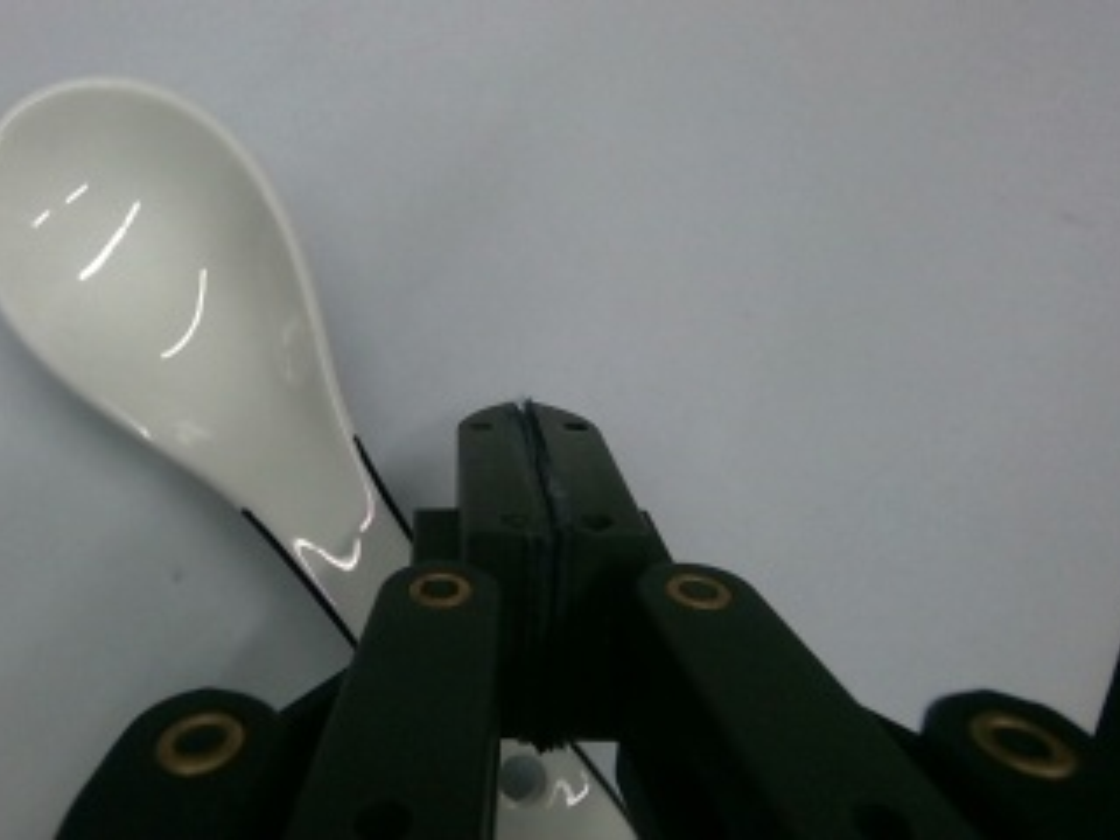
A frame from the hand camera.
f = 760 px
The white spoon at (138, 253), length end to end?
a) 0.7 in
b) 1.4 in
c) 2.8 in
c)

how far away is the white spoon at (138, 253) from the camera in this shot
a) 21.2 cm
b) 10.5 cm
b)

